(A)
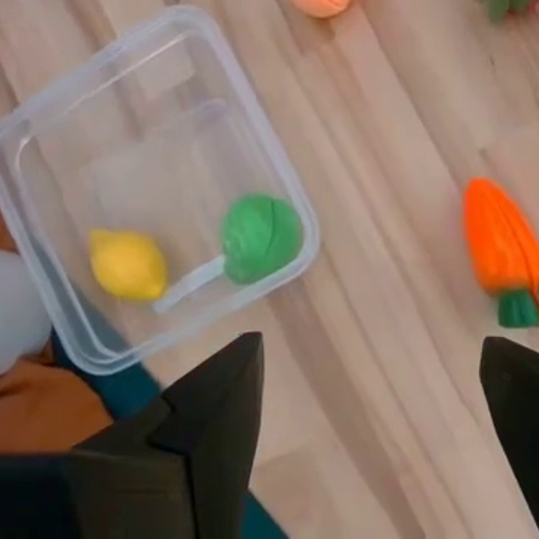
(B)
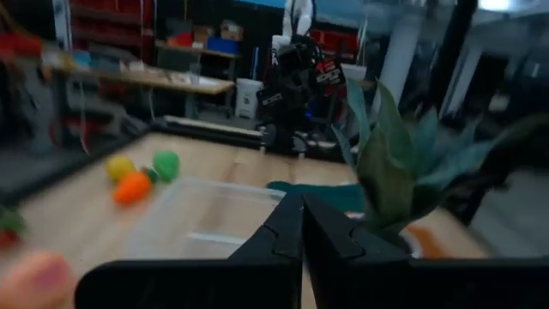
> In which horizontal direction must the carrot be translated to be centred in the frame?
right
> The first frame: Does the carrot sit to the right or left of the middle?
right
